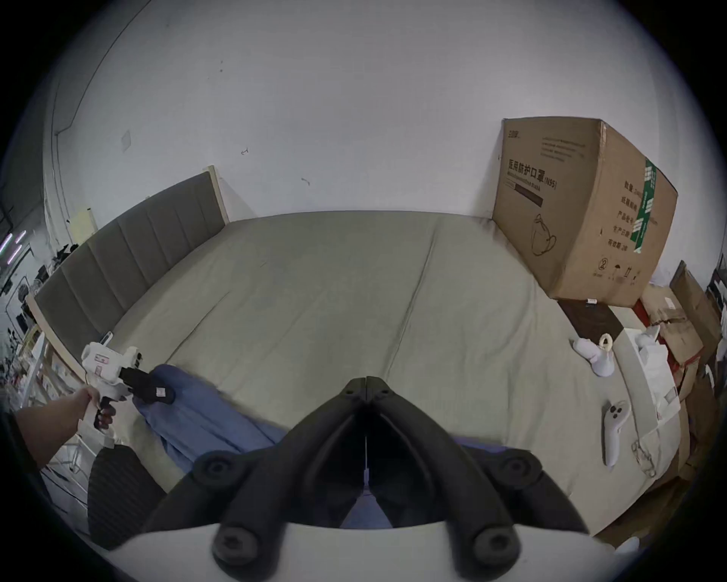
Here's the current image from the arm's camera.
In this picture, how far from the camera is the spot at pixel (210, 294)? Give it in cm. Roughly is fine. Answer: 55 cm, roughly.
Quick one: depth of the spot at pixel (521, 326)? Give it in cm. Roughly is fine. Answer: It's 39 cm away.
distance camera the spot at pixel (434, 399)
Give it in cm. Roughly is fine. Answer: It's 30 cm away.
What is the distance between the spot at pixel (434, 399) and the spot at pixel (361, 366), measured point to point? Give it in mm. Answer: Roughly 134 mm in a straight line.
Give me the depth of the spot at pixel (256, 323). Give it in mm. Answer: I'd estimate 447 mm.
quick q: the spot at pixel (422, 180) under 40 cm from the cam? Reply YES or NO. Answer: NO
